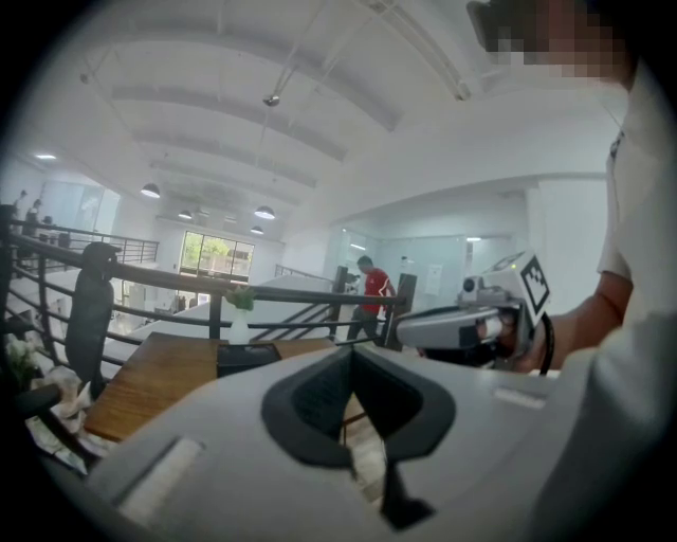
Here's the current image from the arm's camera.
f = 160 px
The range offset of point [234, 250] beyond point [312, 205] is 3.9 feet.
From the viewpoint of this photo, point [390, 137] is 7.0 feet away.
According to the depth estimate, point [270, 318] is 7.2 feet from the camera.
